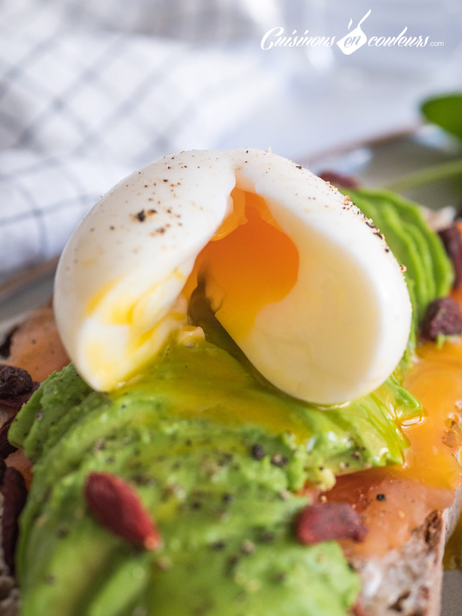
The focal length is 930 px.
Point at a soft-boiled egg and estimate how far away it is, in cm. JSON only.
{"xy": [244, 275], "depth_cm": 16.4}
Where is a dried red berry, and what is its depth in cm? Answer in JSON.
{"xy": [120, 509], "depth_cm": 13.5}
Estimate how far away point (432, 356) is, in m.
0.197
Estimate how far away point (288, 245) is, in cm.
16.0
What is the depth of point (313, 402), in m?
0.159
